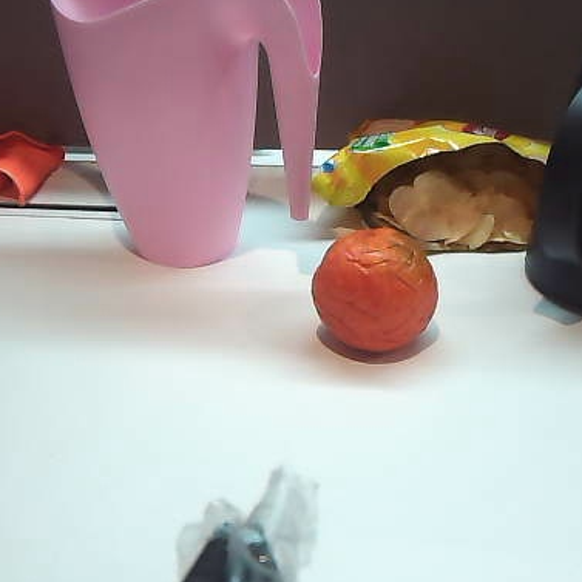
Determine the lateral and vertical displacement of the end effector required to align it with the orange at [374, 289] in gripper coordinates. right 4.2 cm; down 13.3 cm
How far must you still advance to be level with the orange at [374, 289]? 26.3 cm
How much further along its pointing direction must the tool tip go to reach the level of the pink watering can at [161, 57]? 37.7 cm
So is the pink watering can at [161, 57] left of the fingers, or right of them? left
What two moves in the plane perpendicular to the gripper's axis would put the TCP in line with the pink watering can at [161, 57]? left 8.9 cm; down 3.7 cm
